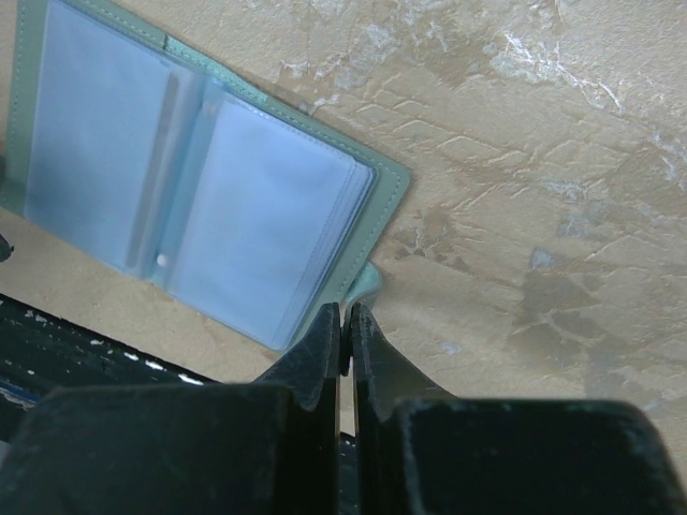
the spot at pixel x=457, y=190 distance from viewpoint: 15.4 cm
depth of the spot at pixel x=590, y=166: 14.2 cm
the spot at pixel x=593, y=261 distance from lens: 15.4 cm
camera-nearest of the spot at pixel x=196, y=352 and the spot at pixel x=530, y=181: the spot at pixel x=530, y=181
